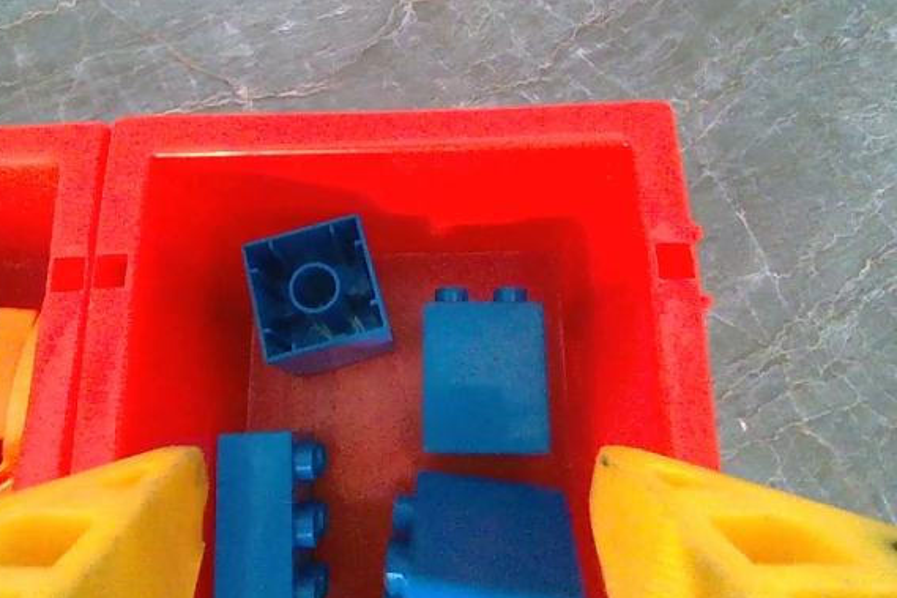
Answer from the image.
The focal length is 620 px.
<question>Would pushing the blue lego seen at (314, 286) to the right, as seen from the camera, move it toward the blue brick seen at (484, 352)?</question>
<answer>Yes</answer>
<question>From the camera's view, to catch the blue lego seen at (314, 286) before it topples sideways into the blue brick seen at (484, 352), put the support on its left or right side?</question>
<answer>Right</answer>
